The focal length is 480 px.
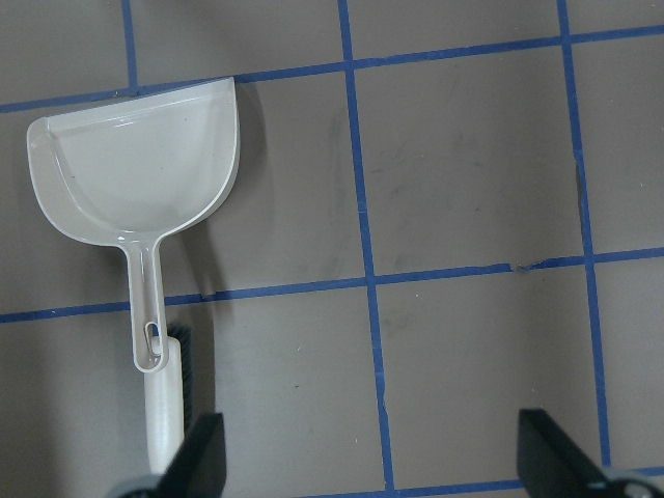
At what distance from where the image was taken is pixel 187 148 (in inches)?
21.01

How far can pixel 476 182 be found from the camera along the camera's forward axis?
0.526 m

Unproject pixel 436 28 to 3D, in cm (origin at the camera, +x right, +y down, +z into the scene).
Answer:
(11.2, -24.3, 52.5)

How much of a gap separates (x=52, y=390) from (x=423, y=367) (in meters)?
0.424

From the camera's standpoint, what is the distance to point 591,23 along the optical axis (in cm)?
51.8

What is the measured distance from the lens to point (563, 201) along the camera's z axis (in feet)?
1.715

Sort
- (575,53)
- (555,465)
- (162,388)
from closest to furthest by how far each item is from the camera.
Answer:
1. (555,465)
2. (162,388)
3. (575,53)

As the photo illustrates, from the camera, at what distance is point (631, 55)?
0.517 m

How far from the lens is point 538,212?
0.524 meters

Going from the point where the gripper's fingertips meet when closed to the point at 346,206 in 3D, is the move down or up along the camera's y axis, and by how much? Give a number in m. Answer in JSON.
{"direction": "up", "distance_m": 0.106}

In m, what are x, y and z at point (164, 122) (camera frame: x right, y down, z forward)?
(-0.187, -0.142, 0.534)

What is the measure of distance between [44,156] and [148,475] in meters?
0.375

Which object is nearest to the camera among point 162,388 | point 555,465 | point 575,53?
point 555,465

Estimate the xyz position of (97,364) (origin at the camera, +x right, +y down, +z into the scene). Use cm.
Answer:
(-26.9, 13.0, 54.8)

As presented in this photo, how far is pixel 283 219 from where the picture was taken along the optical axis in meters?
0.536

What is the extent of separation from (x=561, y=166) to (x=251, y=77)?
354 mm

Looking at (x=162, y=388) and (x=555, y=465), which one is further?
(x=162, y=388)

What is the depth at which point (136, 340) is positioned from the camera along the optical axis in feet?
1.483

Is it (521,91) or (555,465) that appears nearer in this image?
(555,465)

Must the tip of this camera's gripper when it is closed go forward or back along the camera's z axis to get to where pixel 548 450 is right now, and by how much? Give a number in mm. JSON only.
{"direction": "back", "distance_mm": 36}

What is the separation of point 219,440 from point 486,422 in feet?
1.507

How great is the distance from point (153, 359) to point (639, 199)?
0.531m

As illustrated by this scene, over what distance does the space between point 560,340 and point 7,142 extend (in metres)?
0.660

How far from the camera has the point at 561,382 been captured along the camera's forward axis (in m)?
0.526

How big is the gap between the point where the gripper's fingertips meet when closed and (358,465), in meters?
0.419

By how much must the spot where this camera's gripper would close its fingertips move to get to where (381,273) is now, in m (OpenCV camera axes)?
(0.041, -0.033, 0.372)
